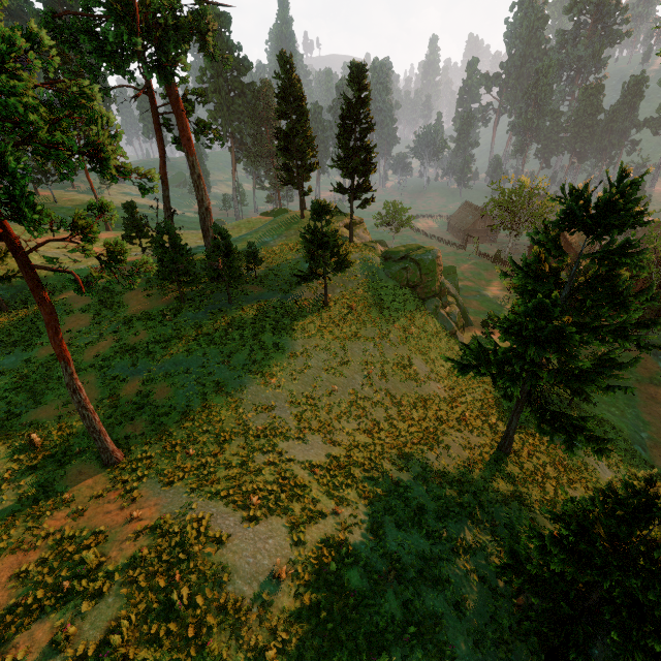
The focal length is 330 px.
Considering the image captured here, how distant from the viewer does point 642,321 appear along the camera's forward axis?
48.4 ft

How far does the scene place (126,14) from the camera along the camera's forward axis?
1714cm

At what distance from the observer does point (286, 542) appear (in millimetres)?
11633

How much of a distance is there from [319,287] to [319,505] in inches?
805

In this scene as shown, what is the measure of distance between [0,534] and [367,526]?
14.6 meters

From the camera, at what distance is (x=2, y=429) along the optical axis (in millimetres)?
17688

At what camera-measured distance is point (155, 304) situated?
2580 centimetres

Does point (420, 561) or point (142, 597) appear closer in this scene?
point (142, 597)

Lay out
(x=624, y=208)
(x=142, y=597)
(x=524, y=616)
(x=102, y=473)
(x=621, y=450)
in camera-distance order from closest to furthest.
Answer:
(x=142, y=597), (x=524, y=616), (x=624, y=208), (x=102, y=473), (x=621, y=450)

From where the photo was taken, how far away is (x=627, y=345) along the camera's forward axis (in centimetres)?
1377

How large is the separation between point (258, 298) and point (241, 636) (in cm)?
2234

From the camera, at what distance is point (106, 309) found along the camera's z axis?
1011 inches

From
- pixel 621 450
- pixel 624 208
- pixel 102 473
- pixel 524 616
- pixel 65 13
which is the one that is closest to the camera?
pixel 524 616

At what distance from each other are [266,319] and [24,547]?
56.4ft

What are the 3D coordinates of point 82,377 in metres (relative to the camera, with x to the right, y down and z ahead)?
(-15.70, 2.97, 20.89)

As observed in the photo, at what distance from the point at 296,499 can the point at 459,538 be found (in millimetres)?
7393

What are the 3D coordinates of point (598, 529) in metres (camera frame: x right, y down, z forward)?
(7.77, 5.77, 9.59)

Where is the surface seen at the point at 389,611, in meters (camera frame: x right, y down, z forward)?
(1.87, 8.85, 10.40)

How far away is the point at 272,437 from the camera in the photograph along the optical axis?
1795cm

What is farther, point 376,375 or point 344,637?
point 376,375

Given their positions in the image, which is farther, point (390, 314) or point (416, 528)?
point (390, 314)

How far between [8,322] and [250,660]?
3040 centimetres

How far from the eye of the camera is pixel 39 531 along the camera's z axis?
13.4 m
